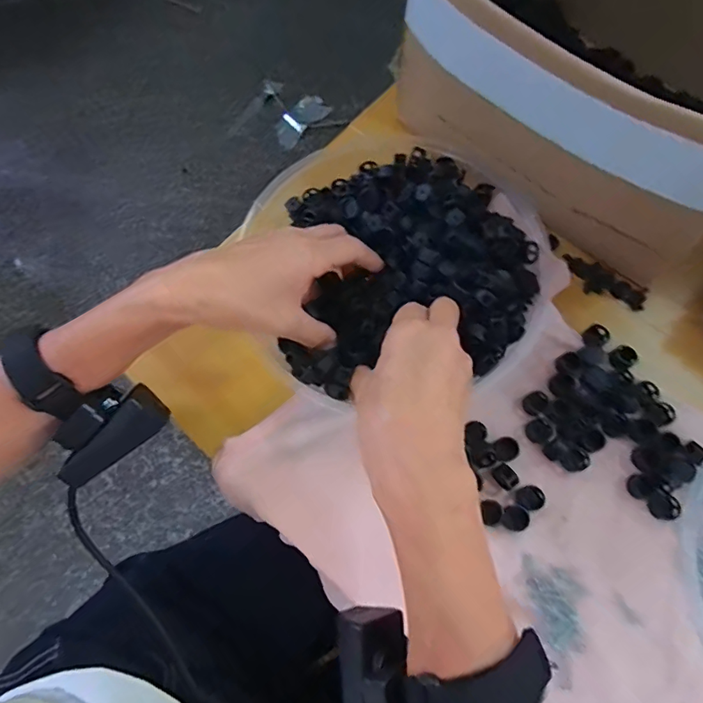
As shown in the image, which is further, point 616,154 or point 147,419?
point 616,154

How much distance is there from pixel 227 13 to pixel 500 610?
1.616m

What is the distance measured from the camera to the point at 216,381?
354 millimetres

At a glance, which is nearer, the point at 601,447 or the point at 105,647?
the point at 601,447

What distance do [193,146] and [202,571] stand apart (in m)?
0.994

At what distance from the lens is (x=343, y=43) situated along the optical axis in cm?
114.7

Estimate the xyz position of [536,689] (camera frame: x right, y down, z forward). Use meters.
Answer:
(0.082, 0.149, 0.203)

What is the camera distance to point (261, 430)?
0.338 m

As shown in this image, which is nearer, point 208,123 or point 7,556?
point 7,556

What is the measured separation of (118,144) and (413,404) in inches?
45.22

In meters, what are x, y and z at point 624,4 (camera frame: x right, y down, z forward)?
(0.268, -0.341, 0.453)

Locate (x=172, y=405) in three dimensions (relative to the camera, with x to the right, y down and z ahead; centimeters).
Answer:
(-13.7, 4.1, 35.2)

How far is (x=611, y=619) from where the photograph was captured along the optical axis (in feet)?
0.975

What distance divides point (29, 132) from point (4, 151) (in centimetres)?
7.1

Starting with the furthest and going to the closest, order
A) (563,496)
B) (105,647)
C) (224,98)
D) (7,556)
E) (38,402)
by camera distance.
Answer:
(224,98)
(7,556)
(105,647)
(563,496)
(38,402)

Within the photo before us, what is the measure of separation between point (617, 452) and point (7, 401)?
39.7 centimetres

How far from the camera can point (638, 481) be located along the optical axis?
1.046ft

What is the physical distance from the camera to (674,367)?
1.143 feet

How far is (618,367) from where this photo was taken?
343 mm

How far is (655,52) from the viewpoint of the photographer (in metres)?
0.479

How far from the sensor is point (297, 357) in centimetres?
34.4

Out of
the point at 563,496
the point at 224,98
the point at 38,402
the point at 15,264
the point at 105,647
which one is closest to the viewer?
the point at 38,402

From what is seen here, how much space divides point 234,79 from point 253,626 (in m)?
1.198
